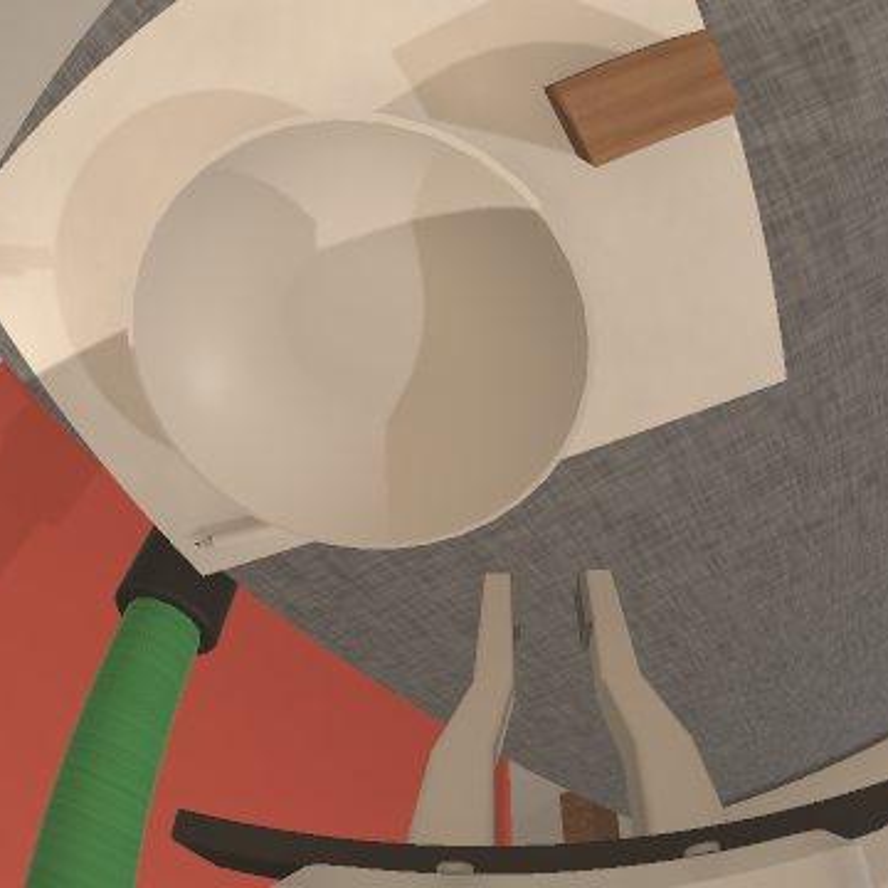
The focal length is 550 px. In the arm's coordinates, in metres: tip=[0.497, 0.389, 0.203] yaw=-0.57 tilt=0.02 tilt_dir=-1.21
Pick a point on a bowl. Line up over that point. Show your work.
Bowl: pixel (361, 331)
Going straight down, the gripper lands at: (515, 331)
Gap right in the image ≈ -0.070 m
Gap up in the image ≈ -0.002 m
Image right, in the arm's axes = (cos(yaw), sin(yaw)) = (cos(-0.57), sin(-0.57)) = (0.842, -0.540)
Image up, in the arm's axes = (-sin(yaw), cos(yaw)) = (0.540, 0.842)
Move = gap right * image right + gap up * image up = -0.070 * (0.842, -0.540) + (-0.002) * (0.540, 0.842) = (-0.060, 0.036) m
Target = tip + move = (0.497, 0.389) + (-0.060, 0.036) = (0.437, 0.425) m
Length of the move = sqrt((-0.060)^2 + 0.036^2) = 0.070 m
Lined up before the move (within 0.02 m)? 0.070 >= 0.02, so no
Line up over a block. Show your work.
Block: pixel (642, 97)
Going straight down, the gripper lands at: (515, 331)
Gap right in the image ≈ 0.042 m
Gap up in the image ≈ 0.101 m
Image right, in the arm's axes = (cos(yaw), sin(yaw)) = (cos(-0.57), sin(-0.57)) = (0.842, -0.540)
Image up, in the arm's axes = (-sin(yaw), cos(yaw)) = (0.540, 0.842)
Move = gap right * image right + gap up * image up = 0.042 * (0.842, -0.540) + 0.101 * (0.540, 0.842) = (0.090, 0.062) m
Target = tip + move = (0.497, 0.389) + (0.090, 0.062) = (0.587, 0.451) m
Length of the move = sqrt(0.090^2 + 0.062^2) = 0.109 m
Lined up before the move (within 0.02 m)? 0.109 >= 0.02, so no
